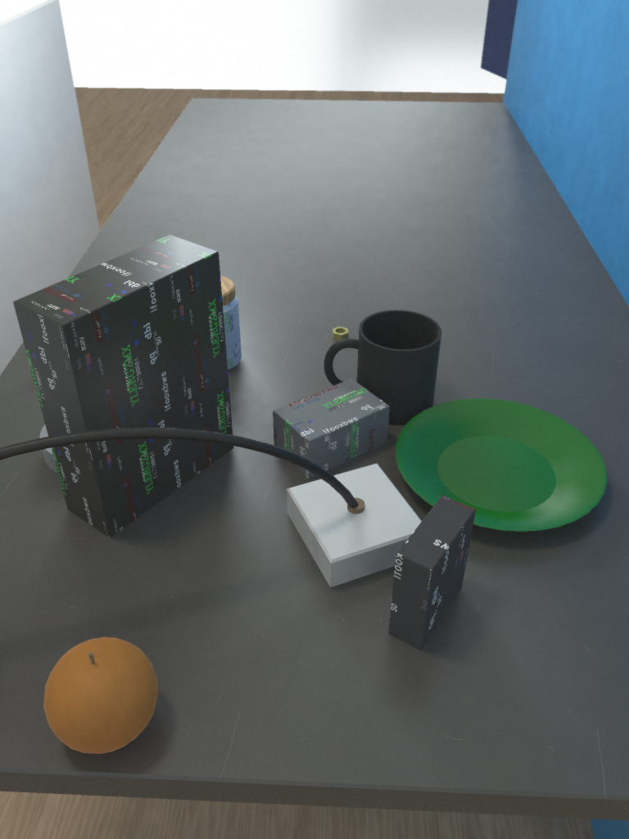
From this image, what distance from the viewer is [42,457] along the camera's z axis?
30.26 inches

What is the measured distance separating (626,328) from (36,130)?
1382 millimetres

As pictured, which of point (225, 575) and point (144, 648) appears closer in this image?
point (144, 648)

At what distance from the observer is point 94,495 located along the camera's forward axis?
2.141ft

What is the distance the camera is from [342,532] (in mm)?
637

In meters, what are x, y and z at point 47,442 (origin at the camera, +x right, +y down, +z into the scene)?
(-0.183, 0.015, 0.516)

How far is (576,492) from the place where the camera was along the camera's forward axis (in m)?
0.710

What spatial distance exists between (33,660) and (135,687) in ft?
0.421

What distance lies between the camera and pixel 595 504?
2.241 feet

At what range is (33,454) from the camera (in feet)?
2.535

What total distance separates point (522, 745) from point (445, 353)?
516 millimetres

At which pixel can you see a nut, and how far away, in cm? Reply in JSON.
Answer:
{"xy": [340, 333], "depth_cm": 95.1}

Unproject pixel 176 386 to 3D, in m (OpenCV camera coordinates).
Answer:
(-0.123, -0.030, 0.672)

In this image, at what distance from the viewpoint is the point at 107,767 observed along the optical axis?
0.506 metres

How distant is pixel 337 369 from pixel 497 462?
0.237m

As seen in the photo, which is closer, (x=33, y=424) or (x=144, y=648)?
(x=144, y=648)

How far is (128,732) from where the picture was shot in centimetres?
48.9

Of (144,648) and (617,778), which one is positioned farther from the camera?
(144,648)
